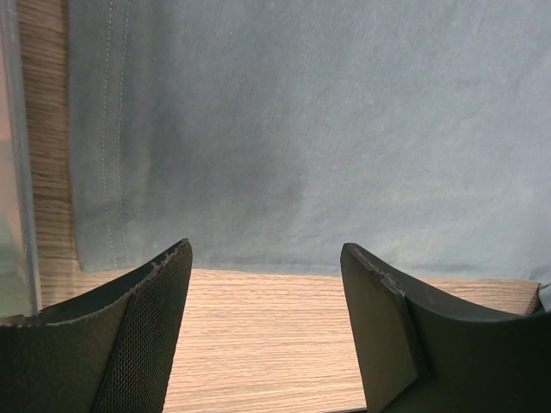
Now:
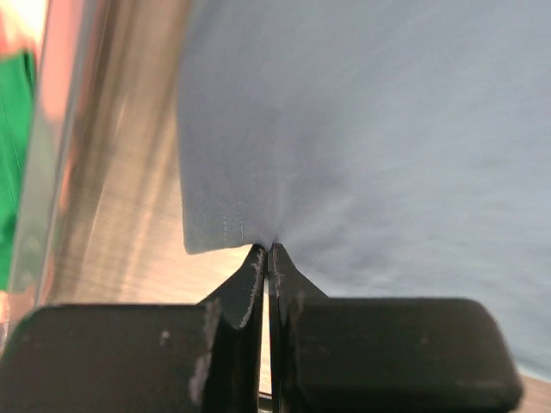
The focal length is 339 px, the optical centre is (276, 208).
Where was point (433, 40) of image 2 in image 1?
out of view
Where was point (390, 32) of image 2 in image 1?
out of view
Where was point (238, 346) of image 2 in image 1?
on the gripper
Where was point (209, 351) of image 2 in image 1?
on the gripper
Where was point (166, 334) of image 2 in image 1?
on the gripper
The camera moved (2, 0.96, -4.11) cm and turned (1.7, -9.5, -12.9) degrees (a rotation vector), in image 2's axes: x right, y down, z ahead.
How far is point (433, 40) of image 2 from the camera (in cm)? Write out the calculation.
Match in image 1: out of view, so can't triangulate
Estimated depth ≈ 18.4 cm
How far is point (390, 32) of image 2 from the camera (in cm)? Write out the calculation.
Match in image 1: out of view, so can't triangulate
Estimated depth ≈ 18.2 cm
